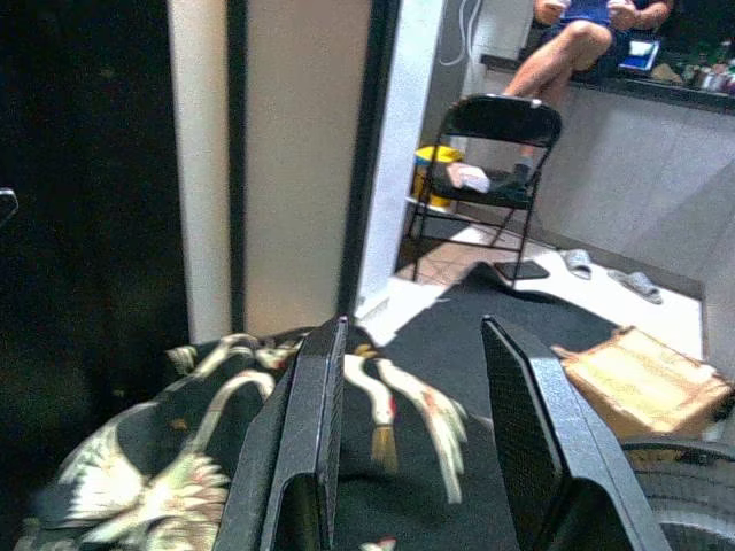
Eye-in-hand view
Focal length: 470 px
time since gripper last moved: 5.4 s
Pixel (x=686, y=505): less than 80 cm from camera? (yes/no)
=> Yes
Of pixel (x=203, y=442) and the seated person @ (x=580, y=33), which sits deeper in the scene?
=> The seated person @ (x=580, y=33)
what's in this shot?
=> A gripper's two dark fingers point into a room with crane-patterned black fabric, a black chair, a cardboard box, slippers and a person sitting on a counter.
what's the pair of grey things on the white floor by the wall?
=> They're a pair of slippers.
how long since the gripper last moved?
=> It last moved 5.4 s ago.
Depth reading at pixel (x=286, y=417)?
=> 7.7 cm
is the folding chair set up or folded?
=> set up, unfolded
